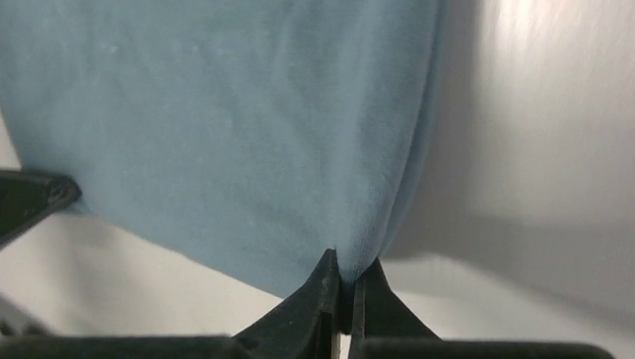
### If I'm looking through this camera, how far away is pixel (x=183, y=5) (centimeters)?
Judging by eye, pixel (x=183, y=5) is 19.0 centimetres from the camera.

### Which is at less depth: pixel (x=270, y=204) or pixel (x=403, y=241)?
Of pixel (x=403, y=241) and pixel (x=270, y=204), the one nearer the lens is pixel (x=403, y=241).

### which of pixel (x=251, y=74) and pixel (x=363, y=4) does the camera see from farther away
Measured from the camera, the farther of pixel (x=251, y=74) and pixel (x=363, y=4) is pixel (x=251, y=74).

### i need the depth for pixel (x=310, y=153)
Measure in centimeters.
The range from the camera to pixel (x=310, y=153) is 16.7 centimetres.

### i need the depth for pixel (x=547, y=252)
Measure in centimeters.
Pixel (x=547, y=252) has a depth from the camera of 12.7 centimetres.

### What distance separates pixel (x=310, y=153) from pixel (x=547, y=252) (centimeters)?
The distance of pixel (x=310, y=153) from pixel (x=547, y=252) is about 8.8 centimetres.

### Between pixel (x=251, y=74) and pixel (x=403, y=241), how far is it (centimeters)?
From pixel (x=403, y=241) to pixel (x=251, y=74) it is 8.7 centimetres.

